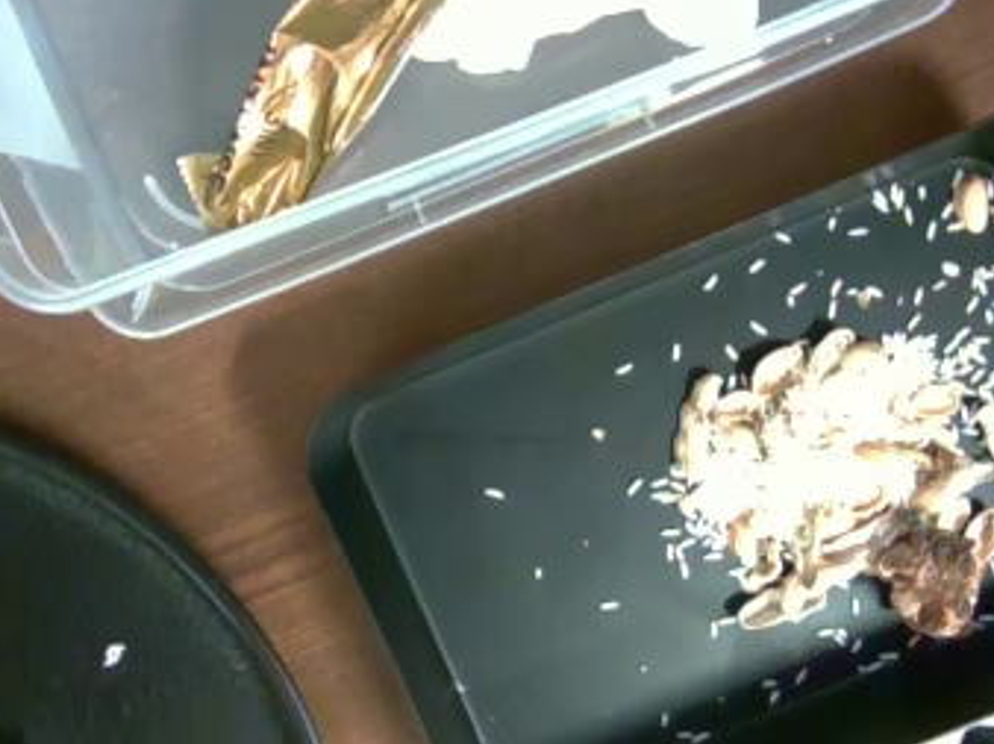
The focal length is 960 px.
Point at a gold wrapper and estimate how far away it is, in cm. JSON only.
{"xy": [366, 4], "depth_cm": 27.9}
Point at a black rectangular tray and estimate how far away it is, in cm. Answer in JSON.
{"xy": [627, 719], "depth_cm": 35.7}
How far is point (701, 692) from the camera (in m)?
0.356
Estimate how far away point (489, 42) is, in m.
0.312
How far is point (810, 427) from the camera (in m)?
0.340
